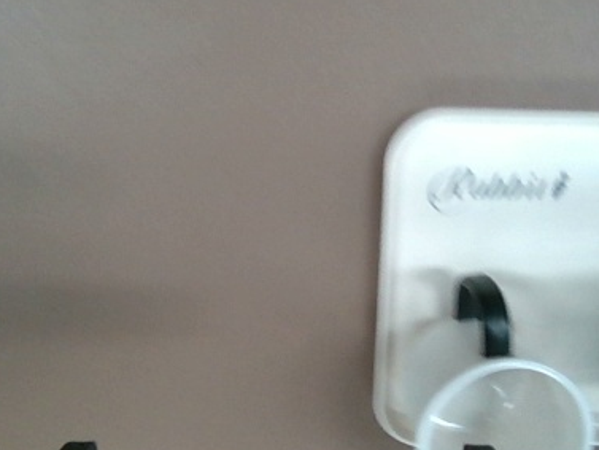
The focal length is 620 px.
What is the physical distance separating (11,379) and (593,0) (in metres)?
0.434

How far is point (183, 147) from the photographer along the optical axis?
0.376 m

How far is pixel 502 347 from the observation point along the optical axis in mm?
323

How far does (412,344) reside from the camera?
0.401 metres

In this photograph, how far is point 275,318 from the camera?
398mm

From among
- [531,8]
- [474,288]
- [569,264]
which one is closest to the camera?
[474,288]

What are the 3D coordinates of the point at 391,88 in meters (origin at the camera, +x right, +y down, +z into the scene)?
(0.056, -0.082, 0.372)

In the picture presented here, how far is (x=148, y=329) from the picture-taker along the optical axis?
1.306ft

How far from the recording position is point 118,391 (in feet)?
1.332

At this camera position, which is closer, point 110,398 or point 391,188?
point 391,188

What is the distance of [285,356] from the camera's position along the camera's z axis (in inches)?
15.89

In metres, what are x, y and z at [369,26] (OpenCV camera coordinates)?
(0.041, -0.117, 0.365)

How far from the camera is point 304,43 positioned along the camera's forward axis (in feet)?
1.201

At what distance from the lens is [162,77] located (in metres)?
0.368

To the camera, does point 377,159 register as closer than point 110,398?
Yes

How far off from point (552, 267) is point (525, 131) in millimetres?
91

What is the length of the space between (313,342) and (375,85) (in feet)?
0.551

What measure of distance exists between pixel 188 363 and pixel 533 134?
0.861 feet

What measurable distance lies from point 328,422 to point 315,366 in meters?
0.042

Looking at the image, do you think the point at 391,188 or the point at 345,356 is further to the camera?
the point at 345,356

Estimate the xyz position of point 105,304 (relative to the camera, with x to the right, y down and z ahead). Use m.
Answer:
(-0.123, 0.051, 0.394)

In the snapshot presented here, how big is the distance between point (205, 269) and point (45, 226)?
0.333 ft

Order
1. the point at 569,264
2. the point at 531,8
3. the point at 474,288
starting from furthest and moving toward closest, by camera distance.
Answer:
the point at 569,264 > the point at 531,8 > the point at 474,288
